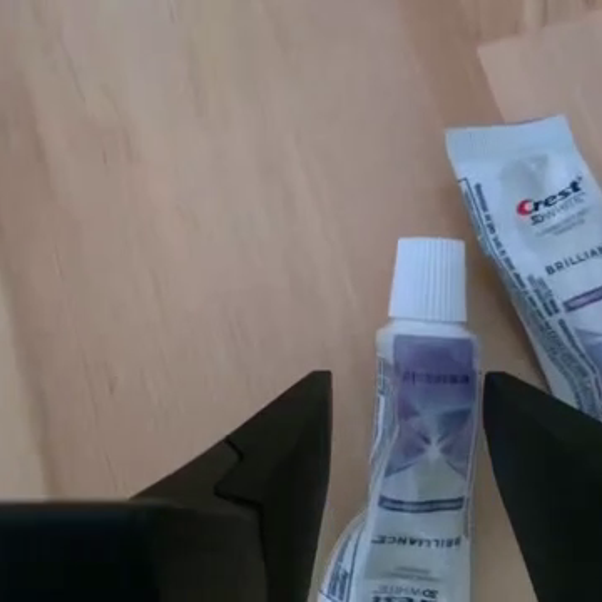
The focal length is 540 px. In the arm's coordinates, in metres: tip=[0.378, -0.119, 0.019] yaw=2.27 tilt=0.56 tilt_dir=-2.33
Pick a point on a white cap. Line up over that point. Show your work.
White cap: pixel (430, 258)
Where the gripper would land: (412, 400)
Offset right in the image ≈ 0.004 m
Offset up in the image ≈ 0.030 m
Image right, in the arm's axes = (cos(yaw), sin(yaw)) = (cos(2.27), sin(2.27)) = (-0.644, 0.765)
Image up, in the arm's axes = (-sin(yaw), cos(yaw)) = (-0.765, -0.644)
Move = offset right * image right + offset up * image up = 0.004 * (-0.644, 0.765) + 0.030 * (-0.765, -0.644) = (-0.026, -0.016) m
Goal = tip + move = (0.378, -0.119) + (-0.026, -0.016) = (0.352, -0.135) m
Length of the move = sqrt((-0.026)^2 + (-0.016)^2) = 0.031 m
Lined up already (within 0.02 m)? 0.031 >= 0.02, so no
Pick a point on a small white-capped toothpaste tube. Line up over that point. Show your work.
Small white-capped toothpaste tube: pixel (542, 216)
Where the gripper would land: (412, 400)
Offset right in the image ≈ 0.030 m
Offset up in the image ≈ 0.040 m
Image right, in the arm's axes = (cos(yaw), sin(yaw)) = (cos(2.27), sin(2.27)) = (-0.644, 0.765)
Image up, in the arm's axes = (-sin(yaw), cos(yaw)) = (-0.765, -0.644)
Move = offset right * image right + offset up * image up = 0.030 * (-0.644, 0.765) + 0.040 * (-0.765, -0.644) = (-0.050, -0.003) m
Goal = tip + move = (0.378, -0.119) + (-0.050, -0.003) = (0.328, -0.122) m
Length of the move = sqrt((-0.050)^2 + (-0.003)^2) = 0.050 m
Lined up already (within 0.02 m)? 0.050 >= 0.02, so no
